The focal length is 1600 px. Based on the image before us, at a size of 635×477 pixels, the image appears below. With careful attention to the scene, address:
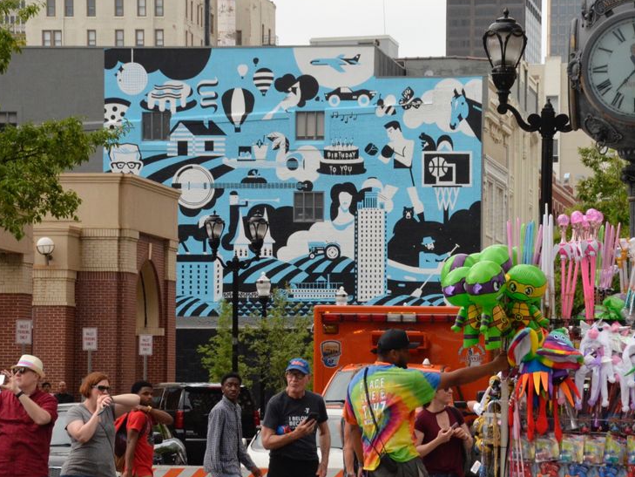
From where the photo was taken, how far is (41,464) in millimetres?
13055

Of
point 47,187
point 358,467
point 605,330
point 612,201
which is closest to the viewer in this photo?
point 605,330

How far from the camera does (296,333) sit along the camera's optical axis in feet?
243

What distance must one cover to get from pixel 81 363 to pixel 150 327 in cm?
384

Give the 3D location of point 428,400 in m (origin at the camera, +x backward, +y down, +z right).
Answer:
(-10.56, 1.07, 0.73)

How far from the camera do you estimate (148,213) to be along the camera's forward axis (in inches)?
2056

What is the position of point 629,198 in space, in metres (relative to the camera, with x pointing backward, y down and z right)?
(-12.26, -0.31, 2.40)

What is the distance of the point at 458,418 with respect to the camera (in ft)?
43.7

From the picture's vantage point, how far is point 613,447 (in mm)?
10003

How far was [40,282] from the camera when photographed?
49.4 metres

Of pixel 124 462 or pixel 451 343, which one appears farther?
pixel 451 343

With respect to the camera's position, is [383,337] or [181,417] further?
[181,417]

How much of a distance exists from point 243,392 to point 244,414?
51 centimetres

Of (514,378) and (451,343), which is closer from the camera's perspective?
(514,378)

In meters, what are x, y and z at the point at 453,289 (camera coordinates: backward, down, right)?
(-9.80, 0.31, 0.83)

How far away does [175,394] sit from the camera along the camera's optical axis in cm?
3110

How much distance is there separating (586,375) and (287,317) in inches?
2743

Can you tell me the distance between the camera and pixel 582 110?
39.8ft

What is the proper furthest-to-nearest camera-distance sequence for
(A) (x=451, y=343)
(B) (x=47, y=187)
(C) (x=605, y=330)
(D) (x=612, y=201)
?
(D) (x=612, y=201), (B) (x=47, y=187), (A) (x=451, y=343), (C) (x=605, y=330)

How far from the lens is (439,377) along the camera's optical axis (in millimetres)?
10505

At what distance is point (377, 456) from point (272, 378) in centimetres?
6441

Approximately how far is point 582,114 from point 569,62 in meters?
0.66

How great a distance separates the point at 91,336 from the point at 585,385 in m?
29.7
